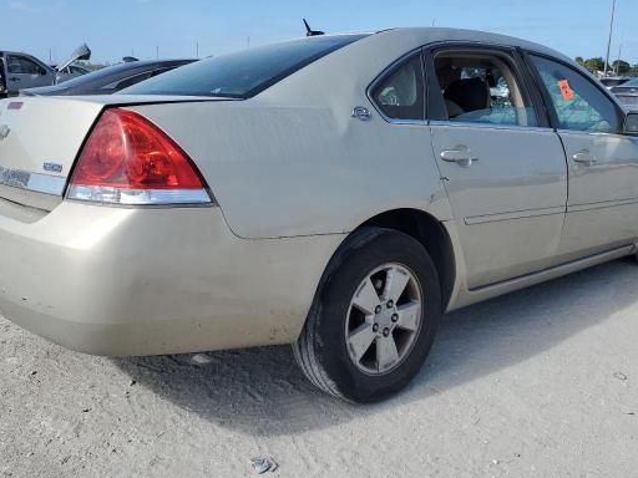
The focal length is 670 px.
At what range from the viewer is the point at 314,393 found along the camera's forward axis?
2.82 metres

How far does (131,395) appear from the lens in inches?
109

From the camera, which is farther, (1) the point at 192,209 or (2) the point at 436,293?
(2) the point at 436,293

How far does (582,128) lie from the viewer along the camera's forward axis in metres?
3.85

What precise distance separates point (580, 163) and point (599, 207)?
0.35 m

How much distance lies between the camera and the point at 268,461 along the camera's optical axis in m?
2.33

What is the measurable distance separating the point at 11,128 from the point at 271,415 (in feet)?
4.85

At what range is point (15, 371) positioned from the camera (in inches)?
115

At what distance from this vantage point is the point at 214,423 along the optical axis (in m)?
2.57

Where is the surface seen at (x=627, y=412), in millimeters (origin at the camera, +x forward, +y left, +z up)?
(2708, -1249, -704)

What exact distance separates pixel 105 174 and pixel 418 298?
1.37 m

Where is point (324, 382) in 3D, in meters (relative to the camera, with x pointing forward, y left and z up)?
(2.58, -0.02, -0.55)

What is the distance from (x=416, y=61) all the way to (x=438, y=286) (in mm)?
1003

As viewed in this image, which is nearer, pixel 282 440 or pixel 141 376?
pixel 282 440

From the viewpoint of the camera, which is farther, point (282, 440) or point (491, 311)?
point (491, 311)

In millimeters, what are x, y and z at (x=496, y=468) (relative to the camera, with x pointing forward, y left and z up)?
(2315, -613, -793)

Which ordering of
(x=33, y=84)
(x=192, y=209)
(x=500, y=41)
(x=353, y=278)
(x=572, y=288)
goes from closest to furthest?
(x=192, y=209), (x=353, y=278), (x=500, y=41), (x=572, y=288), (x=33, y=84)

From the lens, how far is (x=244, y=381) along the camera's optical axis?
292 cm

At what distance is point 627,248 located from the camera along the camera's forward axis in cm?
435

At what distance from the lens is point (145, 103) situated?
86.7 inches

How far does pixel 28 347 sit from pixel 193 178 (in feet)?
5.12

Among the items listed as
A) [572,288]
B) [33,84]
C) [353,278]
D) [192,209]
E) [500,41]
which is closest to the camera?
[192,209]

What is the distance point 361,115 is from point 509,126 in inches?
40.6
